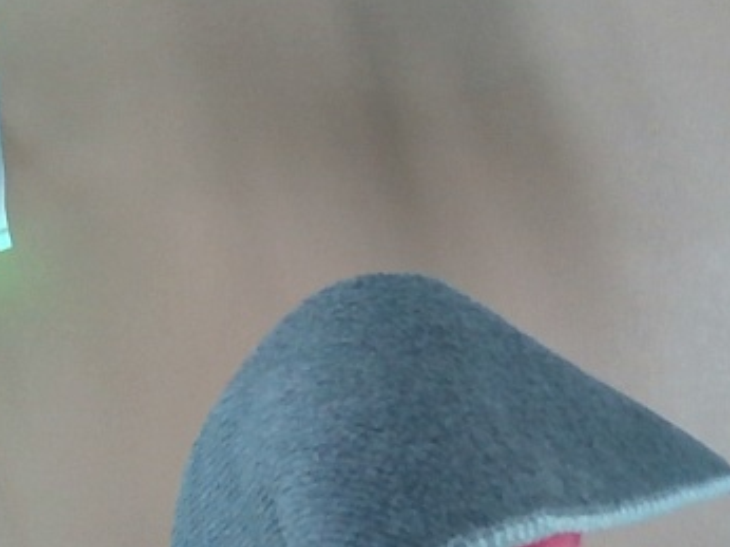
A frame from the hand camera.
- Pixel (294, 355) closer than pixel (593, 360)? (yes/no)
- yes
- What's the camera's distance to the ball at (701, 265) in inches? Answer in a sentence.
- I can't answer that: there isn't a ball in the photo.
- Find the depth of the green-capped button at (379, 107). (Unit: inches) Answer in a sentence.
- There isn't a green-capped button in this view.
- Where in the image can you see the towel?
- (420, 453)
